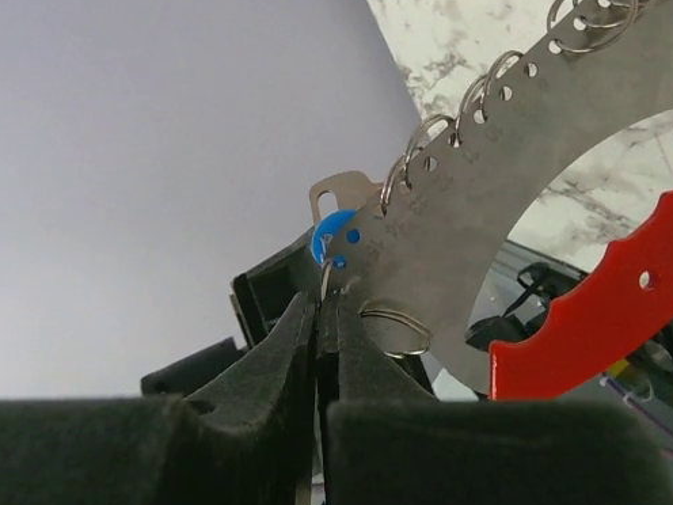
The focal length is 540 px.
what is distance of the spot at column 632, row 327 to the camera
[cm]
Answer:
Depth: 16.0 centimetres.
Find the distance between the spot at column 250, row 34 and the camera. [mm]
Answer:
Looks like 662 millimetres.
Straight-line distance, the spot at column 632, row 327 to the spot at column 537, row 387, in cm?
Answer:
They're about 3.4 centimetres apart.
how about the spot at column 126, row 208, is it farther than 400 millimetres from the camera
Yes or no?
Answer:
yes
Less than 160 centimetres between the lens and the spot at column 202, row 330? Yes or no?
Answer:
yes
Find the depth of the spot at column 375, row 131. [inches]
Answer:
The camera is 28.5 inches from the spot at column 375, row 131.
